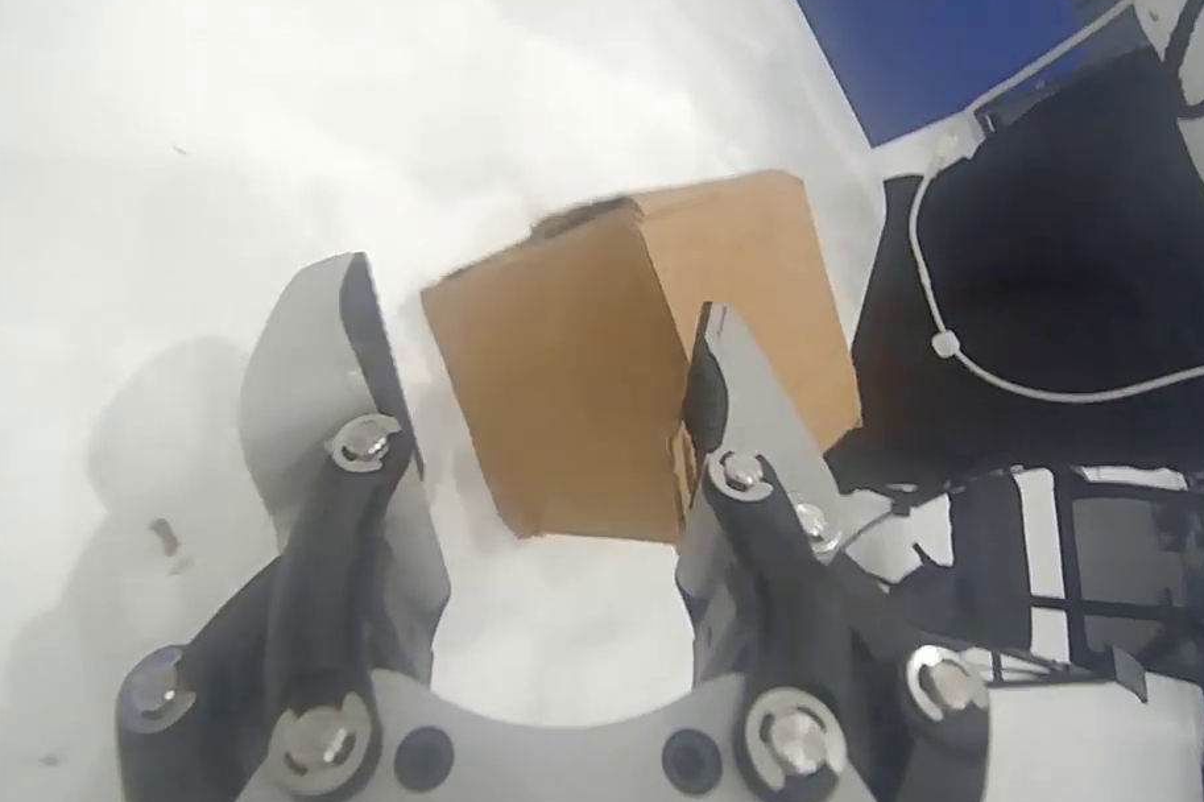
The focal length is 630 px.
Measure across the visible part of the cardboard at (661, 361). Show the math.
Real size ~ 11.8 cm
Endpoints: (471, 430), (833, 299)
Apparent size = sqrt((833 - 471)**2 + (430 - 299)**2) = 385 px
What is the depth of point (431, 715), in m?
0.062
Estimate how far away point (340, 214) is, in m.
0.179
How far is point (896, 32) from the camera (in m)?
0.486
